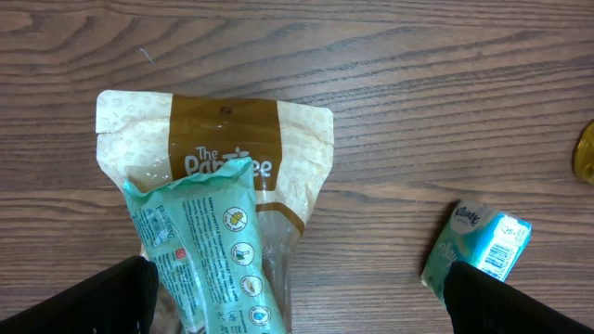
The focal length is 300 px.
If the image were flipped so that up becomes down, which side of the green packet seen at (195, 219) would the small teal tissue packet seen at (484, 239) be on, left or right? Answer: right
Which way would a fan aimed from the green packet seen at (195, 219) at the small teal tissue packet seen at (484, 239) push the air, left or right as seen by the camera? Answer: right
